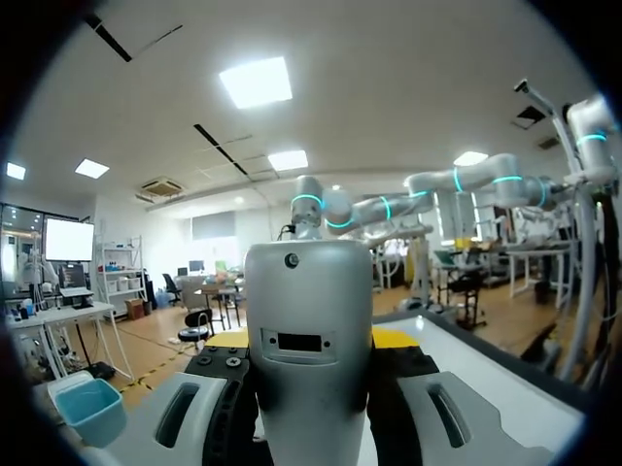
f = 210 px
Prompt: Give me the range from the camera to the surface at (389,159). [metres]
Response: 3.45

Prompt: I need to know which of the surface at (230,187) and the surface at (170,153) is farther from the camera.
Response: surface at (230,187)

Prompt: Could you figure out which of the surface at (138,227) and the surface at (470,152) is farther away?
Response: surface at (138,227)

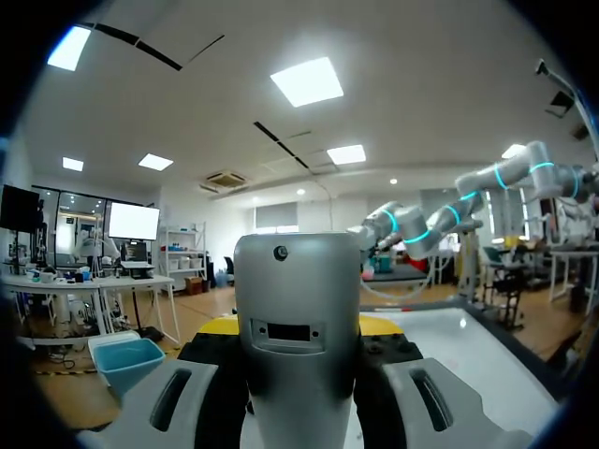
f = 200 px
Prompt: Give me the range from the camera to the surface at (374,178). [metres]
Response: 4.11

Prompt: I need to know which of the surface at (452,342) and the surface at (378,220) is farther from the camera.
Response: surface at (378,220)

Prompt: Could you figure out which of the surface at (291,116) and the surface at (236,210) is farther away?
Response: surface at (236,210)

